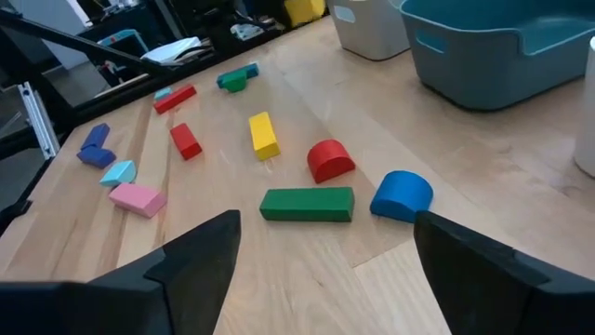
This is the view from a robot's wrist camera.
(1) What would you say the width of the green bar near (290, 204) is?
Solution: 0.026 m
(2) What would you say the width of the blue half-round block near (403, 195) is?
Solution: 0.036 m
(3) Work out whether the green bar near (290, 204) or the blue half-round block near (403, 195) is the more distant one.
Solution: The green bar
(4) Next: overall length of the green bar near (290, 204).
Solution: 0.075 m
